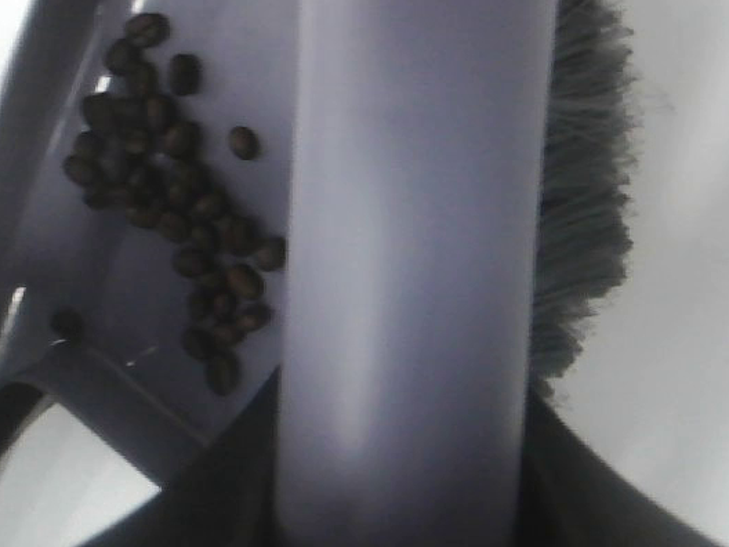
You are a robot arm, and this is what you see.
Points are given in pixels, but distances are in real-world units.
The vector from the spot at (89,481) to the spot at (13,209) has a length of 3.7 inches.
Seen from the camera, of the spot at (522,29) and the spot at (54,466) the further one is the spot at (54,466).
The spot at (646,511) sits 3.0 inches from the camera.
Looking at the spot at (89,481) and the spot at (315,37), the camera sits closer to the spot at (315,37).
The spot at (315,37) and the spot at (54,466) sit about 8.4 inches from each other.
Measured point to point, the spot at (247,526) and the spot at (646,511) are 1.7 inches apart.
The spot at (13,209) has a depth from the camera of 9.1 inches.
